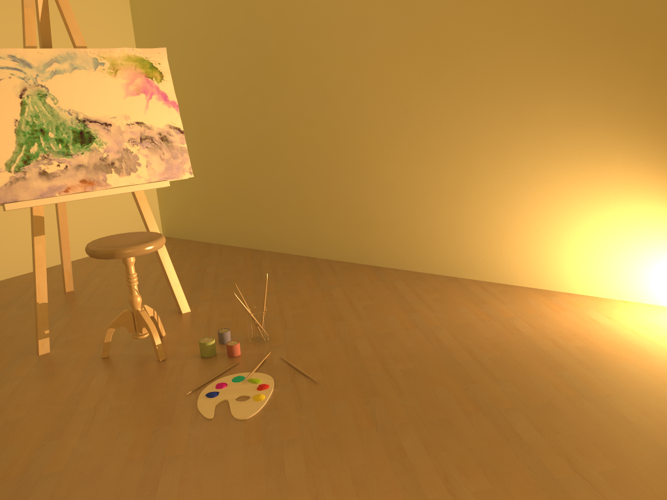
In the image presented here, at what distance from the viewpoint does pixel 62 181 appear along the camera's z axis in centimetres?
283

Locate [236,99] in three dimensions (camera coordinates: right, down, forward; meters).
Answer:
(-0.72, -1.12, 4.29)

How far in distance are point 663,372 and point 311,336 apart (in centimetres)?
151

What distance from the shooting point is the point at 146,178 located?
307 centimetres

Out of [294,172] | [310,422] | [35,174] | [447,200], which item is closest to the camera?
[310,422]

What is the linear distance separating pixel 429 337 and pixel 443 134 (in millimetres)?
1291

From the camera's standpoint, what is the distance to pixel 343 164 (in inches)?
152

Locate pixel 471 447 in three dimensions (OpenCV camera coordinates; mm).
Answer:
(444, 637, 1862)

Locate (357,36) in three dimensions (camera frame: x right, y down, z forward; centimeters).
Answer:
(15, -132, 356)

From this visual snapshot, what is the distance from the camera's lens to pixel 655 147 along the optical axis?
108 inches

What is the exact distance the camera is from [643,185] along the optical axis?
2.82 m

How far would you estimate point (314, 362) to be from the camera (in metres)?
2.54

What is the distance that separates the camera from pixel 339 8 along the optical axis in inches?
141

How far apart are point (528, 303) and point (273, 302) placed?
55.2 inches

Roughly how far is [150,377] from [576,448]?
5.58 feet

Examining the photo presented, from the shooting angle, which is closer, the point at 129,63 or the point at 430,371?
the point at 430,371

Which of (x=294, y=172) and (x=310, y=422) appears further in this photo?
(x=294, y=172)

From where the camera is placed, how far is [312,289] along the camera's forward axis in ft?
11.5

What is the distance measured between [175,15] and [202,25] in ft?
1.01

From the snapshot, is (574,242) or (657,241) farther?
(574,242)

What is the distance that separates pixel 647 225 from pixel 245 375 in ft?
6.81

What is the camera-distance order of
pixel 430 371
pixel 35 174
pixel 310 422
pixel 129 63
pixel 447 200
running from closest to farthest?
pixel 310 422 → pixel 430 371 → pixel 35 174 → pixel 129 63 → pixel 447 200

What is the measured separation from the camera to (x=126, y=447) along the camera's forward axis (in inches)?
78.3
